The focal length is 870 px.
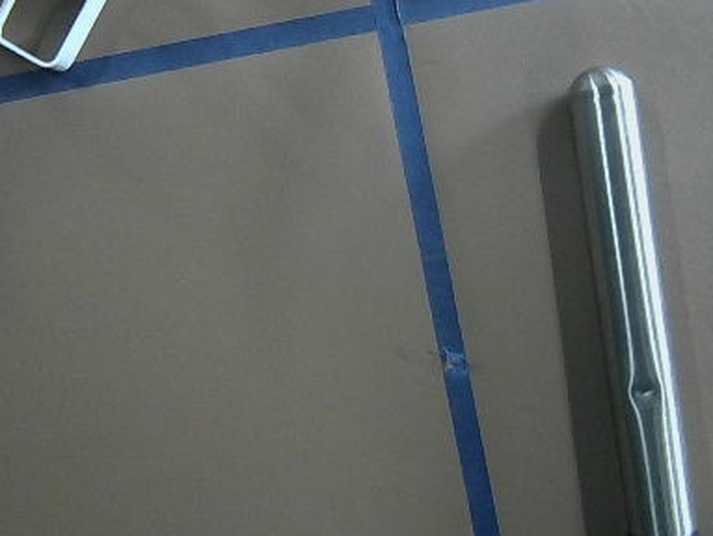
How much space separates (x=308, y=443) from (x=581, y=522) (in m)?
0.111

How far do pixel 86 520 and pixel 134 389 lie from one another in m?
0.054

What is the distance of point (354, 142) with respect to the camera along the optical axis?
326mm

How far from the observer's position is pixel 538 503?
33.9cm

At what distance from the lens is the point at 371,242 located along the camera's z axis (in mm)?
330

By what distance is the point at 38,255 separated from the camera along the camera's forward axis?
13.00 inches

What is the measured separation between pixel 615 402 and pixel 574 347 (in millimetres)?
25

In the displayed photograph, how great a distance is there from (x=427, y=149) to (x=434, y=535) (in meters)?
0.149

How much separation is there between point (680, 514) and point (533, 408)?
6.4 cm

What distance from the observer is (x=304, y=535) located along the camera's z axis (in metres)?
0.341

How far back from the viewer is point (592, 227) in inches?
12.56

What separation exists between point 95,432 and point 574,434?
18.4cm

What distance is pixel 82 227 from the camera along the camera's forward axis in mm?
329

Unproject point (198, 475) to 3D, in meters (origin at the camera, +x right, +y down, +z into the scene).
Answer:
(-0.061, 0.080, 0.339)

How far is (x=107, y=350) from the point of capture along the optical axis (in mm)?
334

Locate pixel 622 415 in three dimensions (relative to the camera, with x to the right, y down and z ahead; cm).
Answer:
(9.8, 5.5, 32.1)

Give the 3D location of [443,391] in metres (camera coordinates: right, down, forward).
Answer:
(0.034, 0.048, 0.335)

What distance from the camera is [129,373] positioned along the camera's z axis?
0.335m
